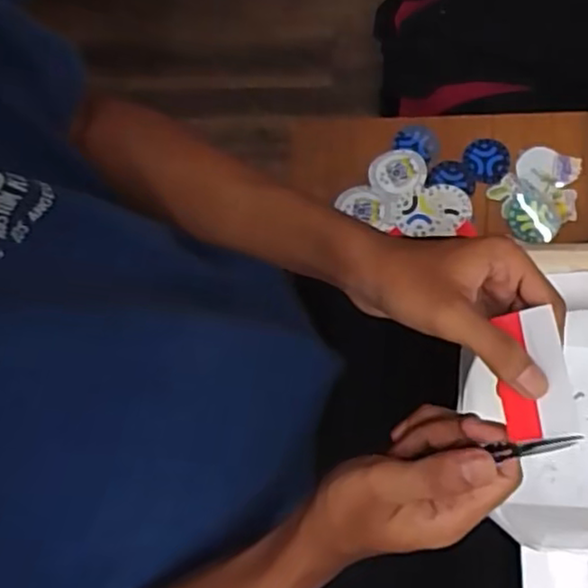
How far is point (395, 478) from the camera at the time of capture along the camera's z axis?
14.44 inches

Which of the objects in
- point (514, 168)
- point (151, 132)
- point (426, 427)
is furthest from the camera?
point (514, 168)

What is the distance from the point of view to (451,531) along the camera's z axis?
373mm

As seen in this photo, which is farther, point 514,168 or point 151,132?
point 514,168

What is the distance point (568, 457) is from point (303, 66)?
133.5 centimetres

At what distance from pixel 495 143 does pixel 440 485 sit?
0.494 metres

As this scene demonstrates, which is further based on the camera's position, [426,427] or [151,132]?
[151,132]

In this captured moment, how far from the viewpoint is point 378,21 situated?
100.4cm

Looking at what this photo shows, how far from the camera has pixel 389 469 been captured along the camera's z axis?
0.371 metres

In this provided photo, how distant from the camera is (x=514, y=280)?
0.376 meters

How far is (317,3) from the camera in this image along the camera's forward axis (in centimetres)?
169.1

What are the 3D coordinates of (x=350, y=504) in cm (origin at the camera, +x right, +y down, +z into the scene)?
(3.3, 11.1, 38.1)

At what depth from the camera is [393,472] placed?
14.54 inches

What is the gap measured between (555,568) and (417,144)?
0.459 m

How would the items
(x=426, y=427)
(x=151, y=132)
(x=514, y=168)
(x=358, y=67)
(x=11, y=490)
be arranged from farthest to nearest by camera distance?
1. (x=358, y=67)
2. (x=514, y=168)
3. (x=151, y=132)
4. (x=426, y=427)
5. (x=11, y=490)

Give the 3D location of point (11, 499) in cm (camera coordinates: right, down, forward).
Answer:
(-12.2, 8.6, 33.6)

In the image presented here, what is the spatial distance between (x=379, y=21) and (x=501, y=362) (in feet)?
2.672

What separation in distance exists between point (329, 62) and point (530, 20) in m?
0.808

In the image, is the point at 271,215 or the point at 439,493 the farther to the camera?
the point at 271,215

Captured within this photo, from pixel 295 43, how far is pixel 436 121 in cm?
101.4

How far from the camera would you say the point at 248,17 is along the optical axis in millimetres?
1763

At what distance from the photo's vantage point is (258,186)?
0.428 meters

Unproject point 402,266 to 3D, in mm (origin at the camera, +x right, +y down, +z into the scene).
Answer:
(64, -17, 377)
